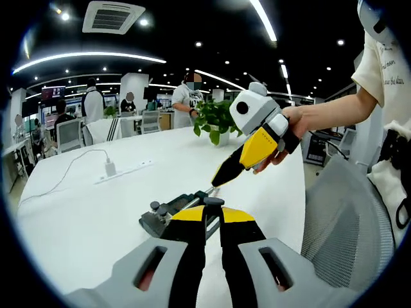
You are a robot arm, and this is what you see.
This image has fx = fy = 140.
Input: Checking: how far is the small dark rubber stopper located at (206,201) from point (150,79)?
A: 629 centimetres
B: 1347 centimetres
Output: A
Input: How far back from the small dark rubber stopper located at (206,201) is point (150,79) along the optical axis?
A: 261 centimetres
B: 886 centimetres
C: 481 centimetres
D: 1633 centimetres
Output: C
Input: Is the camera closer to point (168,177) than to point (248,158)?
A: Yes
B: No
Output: B
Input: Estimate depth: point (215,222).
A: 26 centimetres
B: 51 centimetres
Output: A
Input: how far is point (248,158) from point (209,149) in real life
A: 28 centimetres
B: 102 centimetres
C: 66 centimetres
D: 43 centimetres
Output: C
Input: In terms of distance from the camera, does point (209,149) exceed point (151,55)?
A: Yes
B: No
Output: B
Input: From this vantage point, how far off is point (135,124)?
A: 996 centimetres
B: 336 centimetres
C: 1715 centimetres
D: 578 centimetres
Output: B
